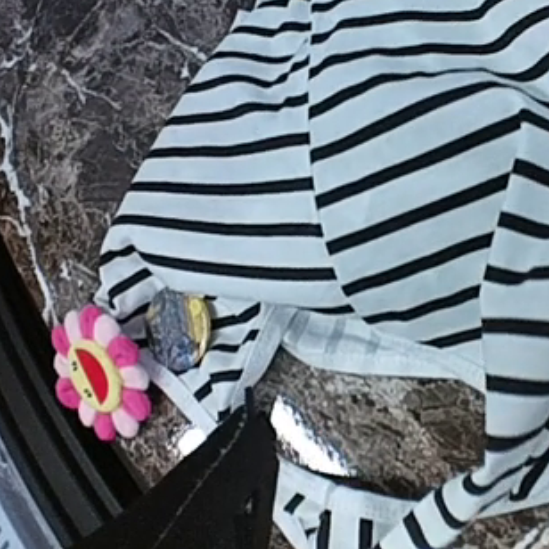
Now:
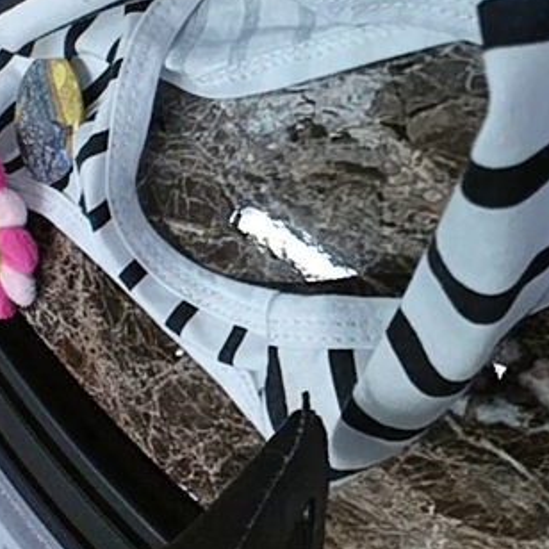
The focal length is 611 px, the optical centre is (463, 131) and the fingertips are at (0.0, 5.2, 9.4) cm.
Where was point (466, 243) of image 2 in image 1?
[458, 502]
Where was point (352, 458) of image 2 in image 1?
out of view
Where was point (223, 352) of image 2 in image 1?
[287, 506]
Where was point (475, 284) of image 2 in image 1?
[457, 516]
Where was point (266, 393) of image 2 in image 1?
[317, 535]
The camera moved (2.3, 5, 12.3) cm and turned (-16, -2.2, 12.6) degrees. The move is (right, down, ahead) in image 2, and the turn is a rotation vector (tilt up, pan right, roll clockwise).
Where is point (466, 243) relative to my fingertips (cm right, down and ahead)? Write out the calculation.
Same point in image 1: (458, 502)
Lens distortion: too large to triangulate
Depth ~ 7.5 cm
Right of the camera = (x - centre x) * depth / focal length = (466 - 463) * 7.5 / 611 = 0.0 cm
Down from the camera = (y - centre y) * depth / focal length = (243 - 131) * 7.5 / 611 = 1.4 cm
From the fingertips = (right, down, depth) - fingertips = (0.0, 1.4, 7.5) - (0.0, 5.2, 9.4) = (0.0, -3.8, -1.9) cm
If I closed now, would that point be between the fingertips? no
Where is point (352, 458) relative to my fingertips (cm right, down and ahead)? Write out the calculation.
Same point in image 1: out of view, so can't triangulate
Depth ~ 9.8 cm
Right of the camera ~ -2.0 cm
Down from the camera ~ 5.9 cm
From the fingertips = (right, down, depth) - fingertips = (-2.0, 5.9, 9.8) - (0.0, 5.2, 9.4) = (-2.0, 0.7, 0.4) cm
If I closed now, would that point be between the fingertips? maybe
